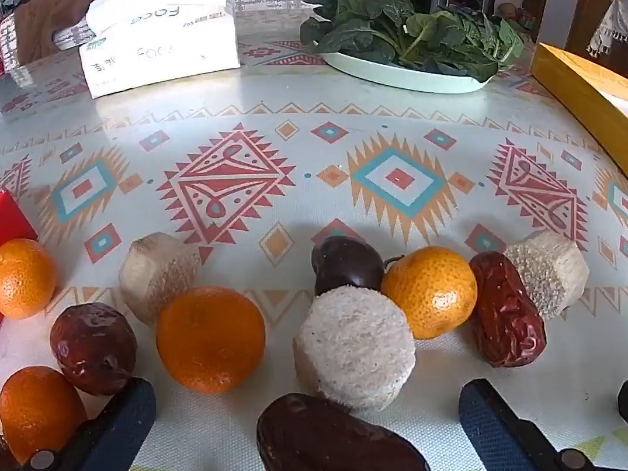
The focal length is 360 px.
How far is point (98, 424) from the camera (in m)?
0.078
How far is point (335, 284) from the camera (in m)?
0.121
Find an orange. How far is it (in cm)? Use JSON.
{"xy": [210, 329], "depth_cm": 10.1}
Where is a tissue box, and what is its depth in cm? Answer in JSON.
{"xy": [168, 42], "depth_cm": 23.7}
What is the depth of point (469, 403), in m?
0.101
